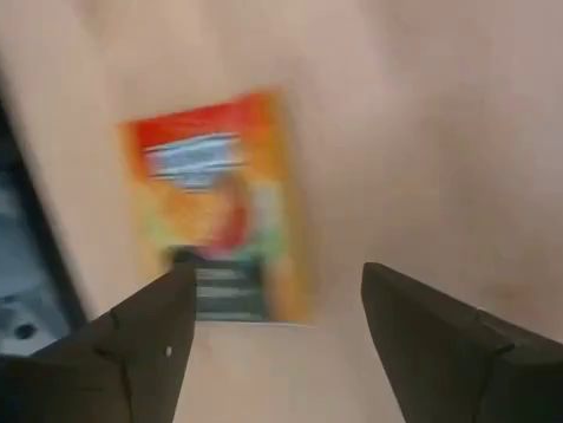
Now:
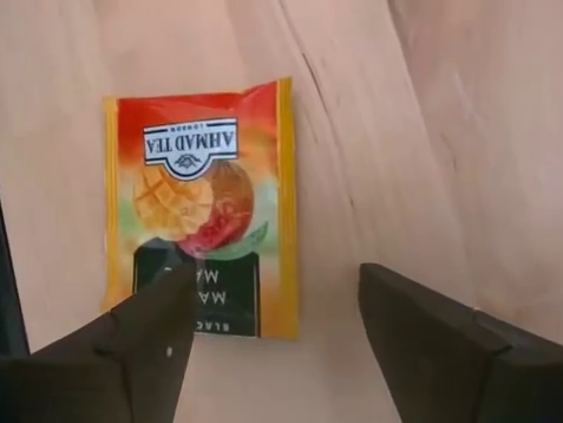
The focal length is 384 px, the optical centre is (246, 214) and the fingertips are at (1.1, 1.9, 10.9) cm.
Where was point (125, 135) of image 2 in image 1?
[133, 155]
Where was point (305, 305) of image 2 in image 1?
[316, 296]
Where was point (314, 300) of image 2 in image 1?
[324, 291]
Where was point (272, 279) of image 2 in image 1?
[279, 274]
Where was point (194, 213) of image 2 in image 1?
[202, 220]
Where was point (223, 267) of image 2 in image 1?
[235, 266]
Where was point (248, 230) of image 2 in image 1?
[253, 233]
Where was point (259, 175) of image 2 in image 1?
[259, 183]
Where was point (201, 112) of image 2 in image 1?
[198, 130]
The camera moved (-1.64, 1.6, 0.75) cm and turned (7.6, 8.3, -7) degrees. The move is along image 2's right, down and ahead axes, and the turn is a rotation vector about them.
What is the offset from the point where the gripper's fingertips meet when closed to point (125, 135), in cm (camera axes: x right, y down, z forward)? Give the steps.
Match in image 1: (133, 155)
Lens distortion: small
Without the rotation = (133, 155) rotated by (-7.6, -8.3, 7) degrees = (77, 187)
Parallax in y = 187 - 135 = 52 px
Pixels from centre = 187 - 214 = -27 px
Depth = (focal length · move down - pixels from centre · move ahead) / parallax = (384 · 1.6 - (-27) · 0.75) / 52 = (614.4 - (-20.25)) / 52 = 634.65 / 52 = 12.2 cm
Right of the camera = (x - centre x) · depth / focal length = (125 - 246) · 12.2 / 384 = -3.8 cm
Down from the camera = (y - centre y) · depth / focal length = (135 - 214) · 12.2 / 384 = -2.5 cm
Offset = (right, down, depth) - fingertips = (-3.8, -2.5, 12.2) - (1.1, 1.9, 10.9) = (-4.9, -4.4, 1.3) cm
Between the fingers? no
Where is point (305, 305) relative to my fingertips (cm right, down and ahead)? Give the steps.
Match in image 1: (316, 296)
Lens distortion: small
Without the rotation = (316, 296) rotated by (-7.6, -8.3, 7) degrees = (247, 354)
Parallax in x = 247 - 305 = -58 px
Pixels from centre = 247 - 246 = 1 px
Depth = (focal length · move right - pixels from centre · move ahead) / parallax = (384 · (-1.64) - 1 · 0.75) / (-58) = (-629.76 - 0.75) / (-58) = -630.51 / (-58) = 10.9 cm
Right of the camera = (x - centre x) · depth / focal length = (305 - 246) · 10.9 / 384 = 1.7 cm
Down from the camera = (y - centre y) · depth / focal length = (305 - 214) · 10.9 / 384 = 2.6 cm
Offset = (right, down, depth) - fingertips = (1.7, 2.6, 10.9) - (1.1, 1.9, 10.9) = (0.6, 0.7, 0.0) cm
Between the fingers? yes
